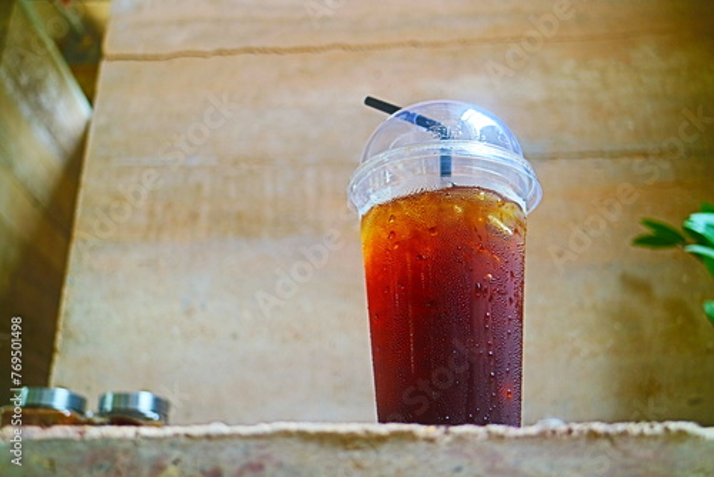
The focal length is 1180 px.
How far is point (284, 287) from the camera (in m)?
0.881
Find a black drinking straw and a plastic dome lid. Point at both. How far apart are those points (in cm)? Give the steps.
Black drinking straw: at (419, 122), depth ~ 65.3 cm
Plastic dome lid: at (443, 156), depth ~ 62.3 cm
Offset in the image plane ~ 2.4 cm
Depth offset = 65.3 - 62.3 = 3.0 cm
Straight-line distance = sqrt(offset in the image plane**2 + depth offset**2) = sqrt(2.4**2 + 3.0**2) = 3.8 cm
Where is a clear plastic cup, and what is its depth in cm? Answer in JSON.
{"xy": [446, 264], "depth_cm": 59.8}
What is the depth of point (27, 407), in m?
0.668
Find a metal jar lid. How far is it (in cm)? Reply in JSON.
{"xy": [134, 406], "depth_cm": 66.4}
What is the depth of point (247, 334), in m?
0.869
